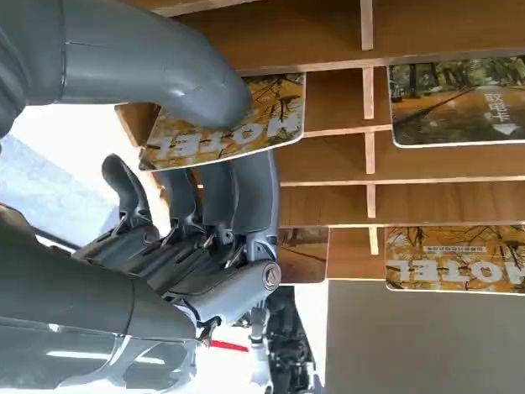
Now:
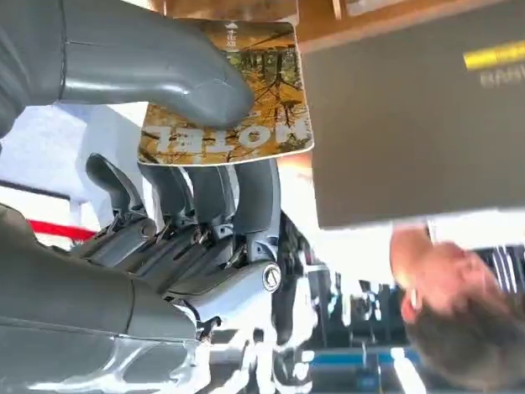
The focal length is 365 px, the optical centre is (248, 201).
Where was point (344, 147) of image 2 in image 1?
[367, 349]
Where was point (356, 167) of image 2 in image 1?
[378, 381]
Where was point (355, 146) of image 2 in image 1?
[380, 351]
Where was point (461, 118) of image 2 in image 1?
[511, 348]
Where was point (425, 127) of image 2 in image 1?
[466, 347]
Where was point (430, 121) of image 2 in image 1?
[472, 341]
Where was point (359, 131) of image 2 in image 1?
[386, 332]
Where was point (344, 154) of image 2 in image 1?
[366, 358]
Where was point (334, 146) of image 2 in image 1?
[355, 345]
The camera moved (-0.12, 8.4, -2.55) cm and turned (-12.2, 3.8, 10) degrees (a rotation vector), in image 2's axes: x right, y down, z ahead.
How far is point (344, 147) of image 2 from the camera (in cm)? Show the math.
In image 1: (367, 349)
Lens distortion: small
Corrected for the turn = (367, 349) rotated by (12.2, -3.8, -10) degrees = (351, 244)
Shift in y = 244 - 147 = 97 px
Pixels from centre = 244 - 201 = 43 px
Depth = (focal length * move down - pixels from centre * move ahead) / shift = (365 * 8.4 - 43 * (-2.55)) / 97 = (3066 - (-109.65)) / 97 = 3175.65 / 97 = 32.7 cm
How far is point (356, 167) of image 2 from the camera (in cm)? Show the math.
In image 1: (378, 381)
Lens distortion: small
Corrected for the turn = (378, 381) rotated by (12.2, -3.8, -10) degrees = (363, 270)
Shift in y = 270 - 167 = 103 px
Pixels from centre = 270 - 201 = 69 px
Depth = (focal length * move down - pixels from centre * move ahead) / shift = (365 * 8.4 - 69 * (-2.55)) / 103 = (3066 - (-175.95)) / 103 = 3241.95 / 103 = 31.5 cm
